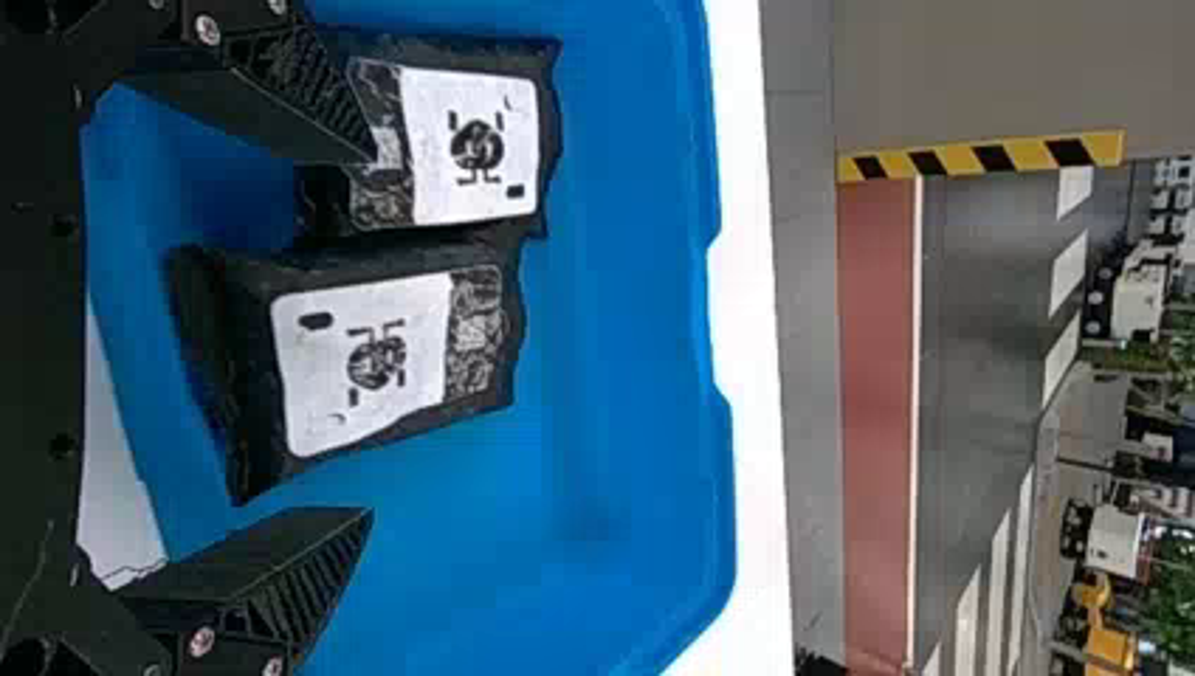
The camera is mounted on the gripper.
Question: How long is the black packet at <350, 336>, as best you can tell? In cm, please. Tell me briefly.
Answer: Estimated 11.6 centimeters.

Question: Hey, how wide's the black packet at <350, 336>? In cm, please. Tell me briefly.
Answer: Close to 7.2 centimeters.

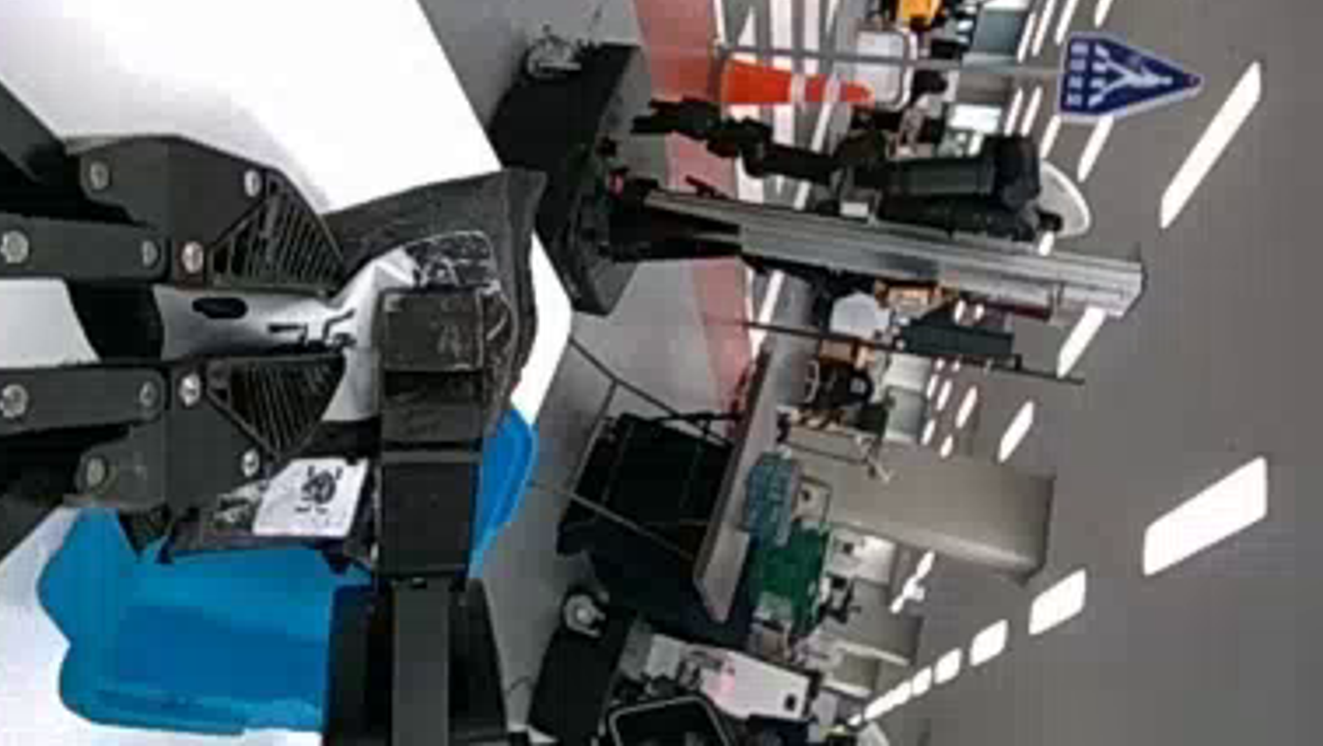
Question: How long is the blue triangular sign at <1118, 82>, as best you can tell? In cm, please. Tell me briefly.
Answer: Estimated 49.9 centimeters.

